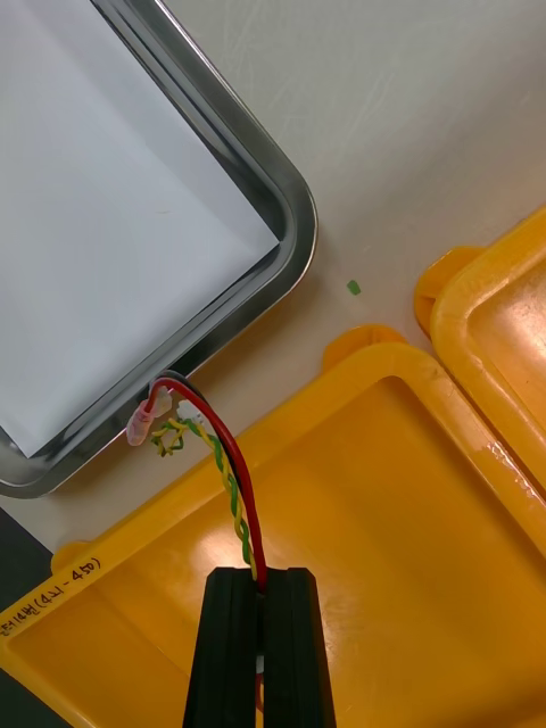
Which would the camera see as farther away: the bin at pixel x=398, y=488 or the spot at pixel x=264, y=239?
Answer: the bin at pixel x=398, y=488
